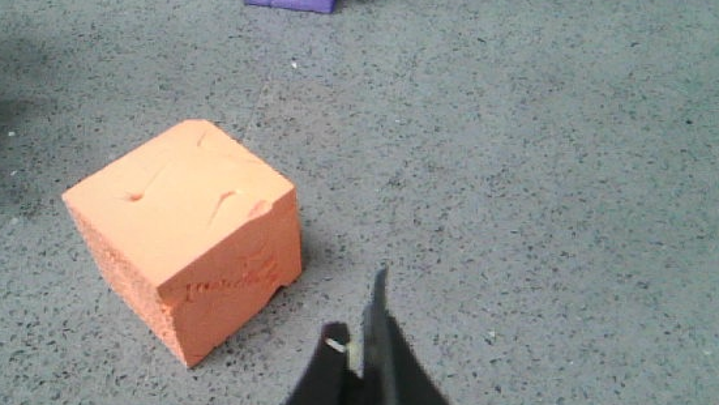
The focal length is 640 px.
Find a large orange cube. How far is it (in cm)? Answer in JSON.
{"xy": [187, 222], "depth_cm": 23.0}
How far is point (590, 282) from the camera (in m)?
0.286
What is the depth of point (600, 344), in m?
0.266
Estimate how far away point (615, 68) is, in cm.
38.7
